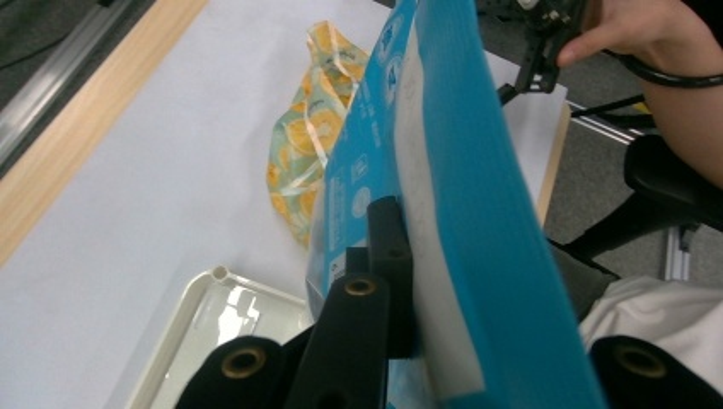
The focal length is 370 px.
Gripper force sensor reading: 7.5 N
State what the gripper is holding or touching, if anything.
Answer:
The gripper appears to be holding a blue and white package.
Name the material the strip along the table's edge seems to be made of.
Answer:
The strip along the table's edge seems to be made of light-coloured wood.
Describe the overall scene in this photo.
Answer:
A black gripper is at a large blue and white package above a white tabletop with a wooden edge. A yellow patterned drawstring-style bag or cloth and a pale tray are on the table. At the right, a person's arm with a dark band on the wrist is visible, with a hand on a black mechanical device.
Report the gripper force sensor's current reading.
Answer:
The gripper force sensor reads 7.5 N.
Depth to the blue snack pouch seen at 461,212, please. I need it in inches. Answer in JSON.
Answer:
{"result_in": 2.8}
